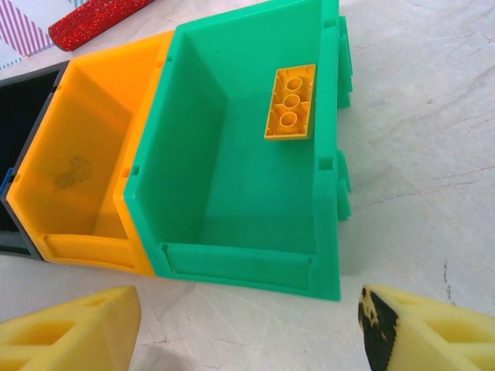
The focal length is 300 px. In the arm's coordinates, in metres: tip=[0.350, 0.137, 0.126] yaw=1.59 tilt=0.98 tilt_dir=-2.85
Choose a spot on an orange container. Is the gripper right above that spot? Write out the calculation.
Orange container: pixel (66, 193)
Going straight down, the gripper lands at: (319, 320)
Error right in the image ≈ -0.199 m
Error up in the image ≈ 0.105 m
Image right, in the arm's axes = (cos(yaw), sin(yaw)) = (cos(1.59), sin(1.59)) = (-0.019, 1.000)
Image up, in the arm's axes = (-sin(yaw), cos(yaw)) = (-1.000, -0.019)
Move = error right × image right + error up × image up = -0.199 × (-0.019, 1.000) + 0.105 × (-1.000, -0.019) = (-0.101, -0.201) m
New position = tip + move = (0.350, 0.137) + (-0.101, -0.201) = (0.249, -0.064) m
Distance to move = √((-0.101)² + (-0.201)²) = 0.225 m
Lined up (within 0.02 m)? 0.225 ≥ 0.02, so no
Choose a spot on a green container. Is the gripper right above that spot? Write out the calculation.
Green container: pixel (233, 206)
Going straight down, the gripper lands at: (319, 320)
Error right in the image ≈ -0.055 m
Error up in the image ≈ 0.083 m
Image right, in the arm's axes = (cos(yaw), sin(yaw)) = (cos(1.59), sin(1.59)) = (-0.019, 1.000)
Image up, in the arm's axes = (-sin(yaw), cos(yaw)) = (-1.000, -0.019)
Move = error right × image right + error up × image up = -0.055 × (-0.019, 1.000) + 0.083 × (-1.000, -0.019) = (-0.082, -0.057) m
New position = tip + move = (0.350, 0.137) + (-0.082, -0.057) = (0.268, 0.080) m
Distance to move = √((-0.082)² + (-0.057)²) = 0.100 m
Lined up (within 0.02 m)? 0.100 ≥ 0.02, so no
